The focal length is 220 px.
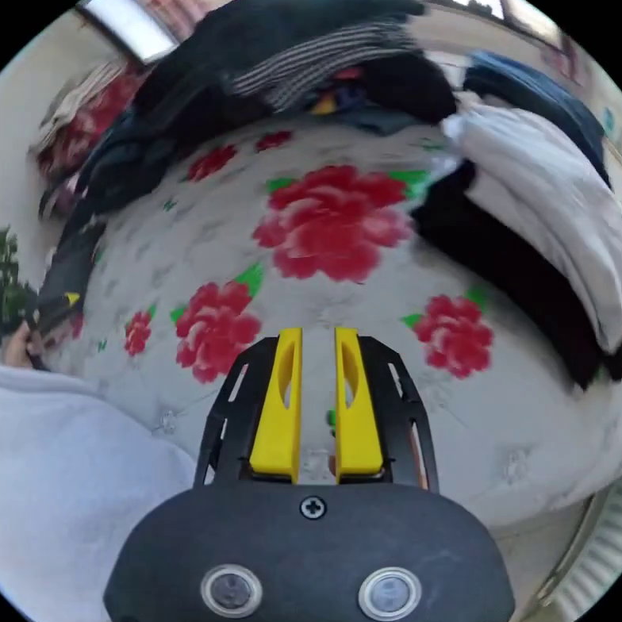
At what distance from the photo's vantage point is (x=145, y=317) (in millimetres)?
310

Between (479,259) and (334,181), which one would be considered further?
(334,181)

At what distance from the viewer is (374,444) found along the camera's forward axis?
60 mm

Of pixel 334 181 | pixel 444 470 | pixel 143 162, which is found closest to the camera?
pixel 444 470

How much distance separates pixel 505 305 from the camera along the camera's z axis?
7.29 inches

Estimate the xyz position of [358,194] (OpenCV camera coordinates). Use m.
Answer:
(0.065, -0.159, 0.283)

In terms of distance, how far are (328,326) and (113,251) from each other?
59.8cm

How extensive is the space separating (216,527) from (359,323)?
0.668ft

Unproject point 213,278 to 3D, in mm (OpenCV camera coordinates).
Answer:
(-135, -46, 294)

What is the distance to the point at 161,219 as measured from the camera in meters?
0.41

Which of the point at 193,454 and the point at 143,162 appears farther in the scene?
the point at 143,162

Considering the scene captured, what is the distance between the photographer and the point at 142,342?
0.963 feet

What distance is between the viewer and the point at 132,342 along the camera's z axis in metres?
0.30

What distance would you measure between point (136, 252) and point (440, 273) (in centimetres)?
54.7

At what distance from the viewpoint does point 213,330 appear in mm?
262

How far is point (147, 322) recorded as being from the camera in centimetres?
30.4

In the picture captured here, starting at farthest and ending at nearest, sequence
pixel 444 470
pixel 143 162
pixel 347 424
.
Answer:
pixel 143 162 → pixel 444 470 → pixel 347 424

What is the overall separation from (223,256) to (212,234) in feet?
0.20

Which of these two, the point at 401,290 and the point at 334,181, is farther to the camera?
the point at 334,181

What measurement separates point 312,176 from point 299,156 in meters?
0.08

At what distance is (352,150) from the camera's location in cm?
32.6

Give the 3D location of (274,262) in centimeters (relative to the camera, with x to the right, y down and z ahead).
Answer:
(-4.4, -6.1, 27.5)

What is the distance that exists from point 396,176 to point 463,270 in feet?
0.55
